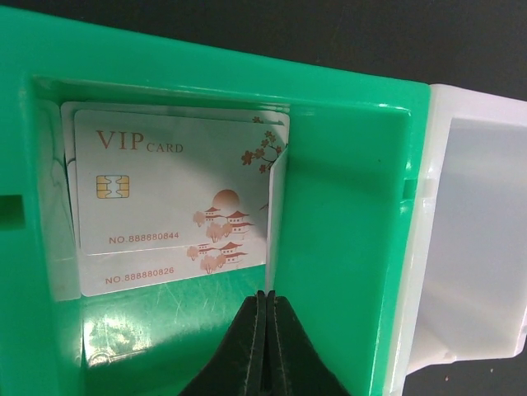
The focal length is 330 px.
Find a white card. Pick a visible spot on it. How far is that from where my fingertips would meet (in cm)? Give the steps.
Where the fingertips would meet: at (266, 312), depth ~ 9.6 cm
White card: at (173, 205), depth ~ 13.3 cm
Ahead = object depth - fingertip depth = 13.3 - 9.6 = 3.7 cm
Right of the fingertips ~ -3.8 cm
Down from the fingertips ~ -3.1 cm
Total distance = sqrt(ahead**2 + right**2 + down**2) = sqrt(3.7**2 + (-3.8)**2 + (-3.1)**2) = 6.1 cm
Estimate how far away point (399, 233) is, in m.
0.114
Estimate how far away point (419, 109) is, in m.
0.104
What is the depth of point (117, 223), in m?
0.125
